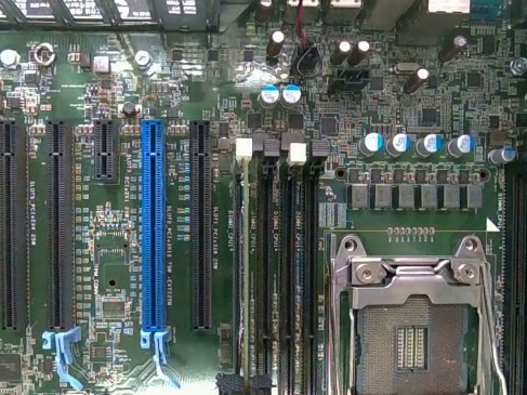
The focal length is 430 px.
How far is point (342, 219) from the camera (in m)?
0.193
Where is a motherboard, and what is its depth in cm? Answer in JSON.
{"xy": [155, 213], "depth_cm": 18.4}
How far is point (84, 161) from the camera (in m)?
0.190
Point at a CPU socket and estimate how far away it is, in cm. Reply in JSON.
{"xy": [412, 370], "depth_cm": 19.3}
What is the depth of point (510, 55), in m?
0.194
